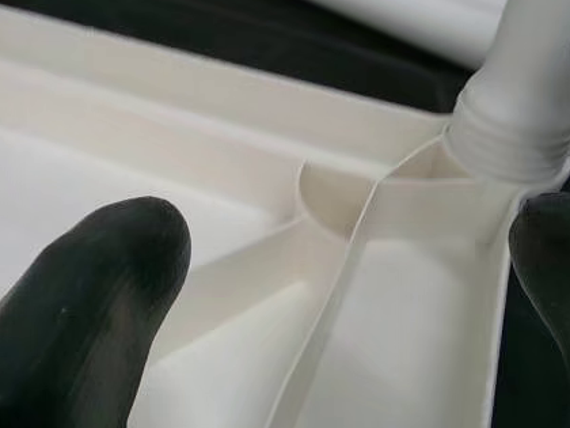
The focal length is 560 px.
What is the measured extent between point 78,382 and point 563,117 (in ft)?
0.675

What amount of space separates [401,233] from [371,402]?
75 mm

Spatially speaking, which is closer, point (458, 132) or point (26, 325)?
point (26, 325)

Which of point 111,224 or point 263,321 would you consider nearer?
point 111,224

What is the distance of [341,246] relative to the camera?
0.225 m

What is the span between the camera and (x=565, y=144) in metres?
0.216

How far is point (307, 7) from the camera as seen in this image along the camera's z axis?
41.2cm

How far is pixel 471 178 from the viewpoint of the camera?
22.3 cm

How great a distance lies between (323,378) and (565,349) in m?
0.115

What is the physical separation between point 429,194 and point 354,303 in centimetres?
5.5

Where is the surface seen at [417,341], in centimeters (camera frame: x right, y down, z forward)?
(4.8, 4.6, 20.1)

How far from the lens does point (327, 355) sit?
196 millimetres

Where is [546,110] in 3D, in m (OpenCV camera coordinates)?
(0.103, -0.040, 0.209)

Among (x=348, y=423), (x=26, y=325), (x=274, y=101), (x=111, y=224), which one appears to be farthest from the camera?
(x=274, y=101)

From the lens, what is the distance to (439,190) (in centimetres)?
22.2

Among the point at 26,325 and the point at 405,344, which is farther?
the point at 405,344

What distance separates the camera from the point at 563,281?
0.083 m

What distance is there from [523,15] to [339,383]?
0.499 ft

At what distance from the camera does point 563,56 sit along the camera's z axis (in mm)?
198

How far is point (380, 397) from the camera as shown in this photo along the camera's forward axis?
0.612 feet

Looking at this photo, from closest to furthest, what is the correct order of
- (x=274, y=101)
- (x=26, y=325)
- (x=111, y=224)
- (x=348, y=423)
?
(x=26, y=325), (x=111, y=224), (x=348, y=423), (x=274, y=101)

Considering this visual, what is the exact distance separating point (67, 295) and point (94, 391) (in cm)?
1.2

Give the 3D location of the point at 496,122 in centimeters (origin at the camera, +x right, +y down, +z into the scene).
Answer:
(8.5, -3.7, 21.5)
